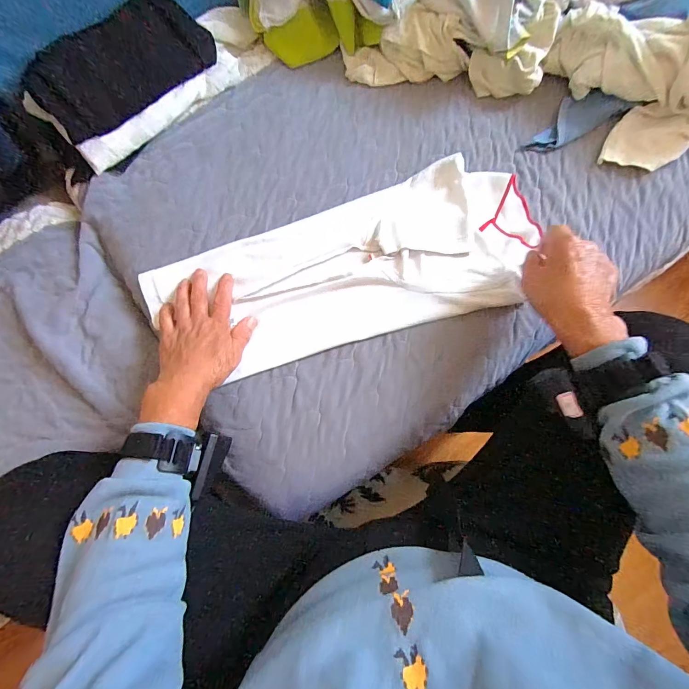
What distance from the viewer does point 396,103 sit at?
1.743 feet

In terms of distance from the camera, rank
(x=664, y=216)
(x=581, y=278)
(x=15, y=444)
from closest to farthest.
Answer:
(x=581, y=278), (x=15, y=444), (x=664, y=216)

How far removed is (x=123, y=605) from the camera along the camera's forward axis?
0.27m

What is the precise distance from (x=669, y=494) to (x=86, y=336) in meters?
0.63

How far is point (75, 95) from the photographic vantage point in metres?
0.45

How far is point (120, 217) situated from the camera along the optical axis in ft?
1.61

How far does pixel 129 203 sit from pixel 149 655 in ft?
1.67

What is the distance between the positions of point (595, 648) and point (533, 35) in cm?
67.2

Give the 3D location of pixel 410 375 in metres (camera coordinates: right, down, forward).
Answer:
(0.081, 0.037, 0.438)

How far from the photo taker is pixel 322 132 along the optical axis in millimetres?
518

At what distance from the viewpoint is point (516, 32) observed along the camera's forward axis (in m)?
0.46

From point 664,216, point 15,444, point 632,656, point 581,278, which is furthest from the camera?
point 664,216

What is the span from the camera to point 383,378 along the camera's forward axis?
17.21 inches

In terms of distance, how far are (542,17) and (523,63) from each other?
2.30 inches

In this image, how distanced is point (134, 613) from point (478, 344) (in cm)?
42.3

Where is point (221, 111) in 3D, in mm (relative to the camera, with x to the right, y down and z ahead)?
(-182, -347, 531)

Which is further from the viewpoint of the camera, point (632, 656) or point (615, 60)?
point (615, 60)

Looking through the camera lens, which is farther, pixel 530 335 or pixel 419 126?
pixel 419 126

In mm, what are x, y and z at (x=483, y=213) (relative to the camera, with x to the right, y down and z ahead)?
(183, -172, 470)

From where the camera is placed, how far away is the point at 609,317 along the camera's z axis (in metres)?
0.34

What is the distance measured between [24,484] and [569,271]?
572 mm

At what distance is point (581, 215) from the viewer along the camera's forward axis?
477 millimetres
